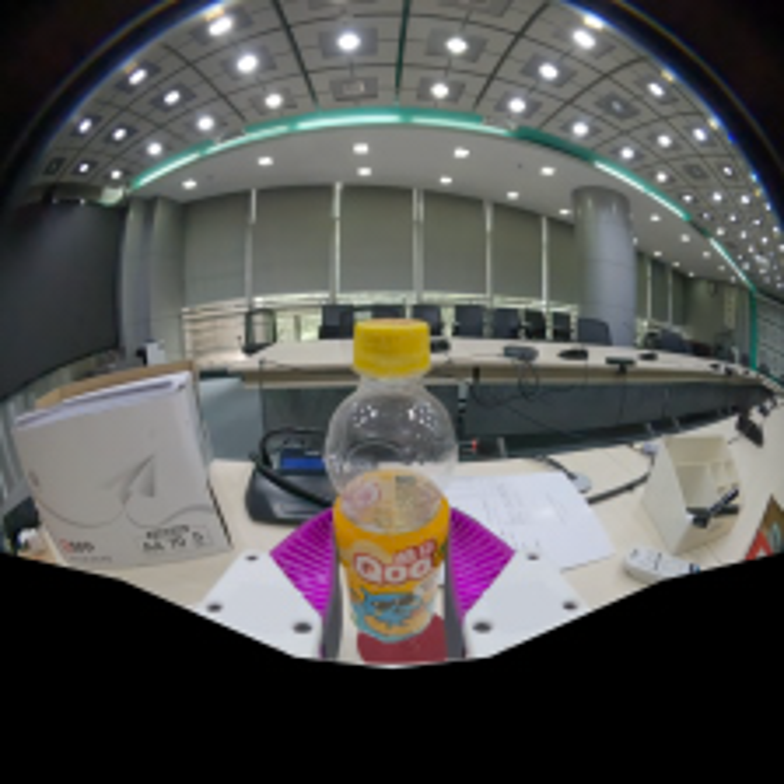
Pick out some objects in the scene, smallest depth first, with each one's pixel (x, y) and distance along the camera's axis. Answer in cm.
- white paper sheet: [533, 512]; 38.1 cm
- black office chair: [589, 330]; 281.9 cm
- black office chair: [330, 327]; 426.8 cm
- black office chair: [260, 327]; 438.1 cm
- black office chair: [467, 320]; 474.0 cm
- black office chair: [428, 313]; 477.5 cm
- black office chair: [505, 323]; 489.1 cm
- black office chair: [533, 323]; 525.5 cm
- black office chair: [561, 323]; 533.8 cm

